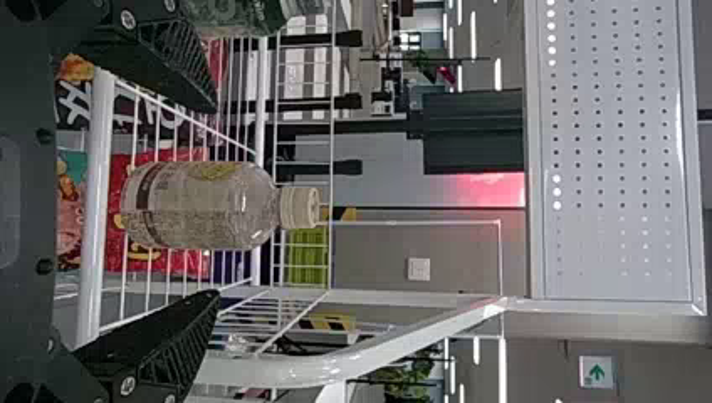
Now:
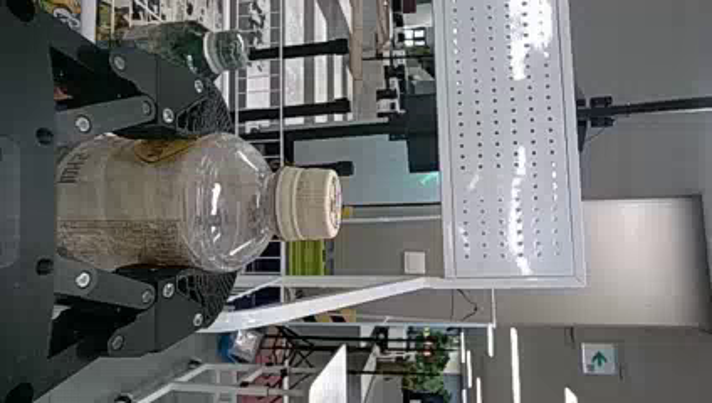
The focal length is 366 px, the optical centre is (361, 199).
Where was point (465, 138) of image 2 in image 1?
[560, 132]
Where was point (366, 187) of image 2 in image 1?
[375, 187]
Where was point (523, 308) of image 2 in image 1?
[529, 319]
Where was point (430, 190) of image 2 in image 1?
[437, 194]
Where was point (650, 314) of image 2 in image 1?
[658, 330]
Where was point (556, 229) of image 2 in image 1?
[669, 245]
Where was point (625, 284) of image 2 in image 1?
hidden
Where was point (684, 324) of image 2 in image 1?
[692, 342]
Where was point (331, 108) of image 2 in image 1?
[341, 103]
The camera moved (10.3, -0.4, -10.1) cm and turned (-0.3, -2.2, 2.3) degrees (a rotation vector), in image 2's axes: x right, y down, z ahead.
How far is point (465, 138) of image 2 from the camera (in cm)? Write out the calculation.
Match in image 1: (560, 132)
Lens distortion: small
Without the rotation = (560, 132) rotated by (0.3, 2.2, -2.3) degrees = (576, 120)
Shift in x = 576 - 465 = 111 px
Pixels from centre = 576 - 361 = 215 px
Depth = (focal length × move right - pixels from centre × move ahead) / shift = (366 × 10.3 - 215 × (-10.1)) / 111 = (3769.8 - (-2171.5)) / 111 = 5941.3 / 111 = 53.5 cm
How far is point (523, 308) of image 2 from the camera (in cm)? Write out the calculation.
Match in image 1: (529, 319)
Lens distortion: small
Without the rotation = (529, 319) rotated by (0.3, 2.2, -2.3) degrees = (551, 312)
Shift in x = 551 - 523 = 28 px
Pixels from centre = 551 - 361 = 190 px
Depth = (focal length × move right - pixels from centre × move ahead) / shift = (366 × 10.3 - 190 × (-10.1)) / 28 = (3769.8 - (-1919)) / 28 = 5688.8 / 28 = 203.2 cm
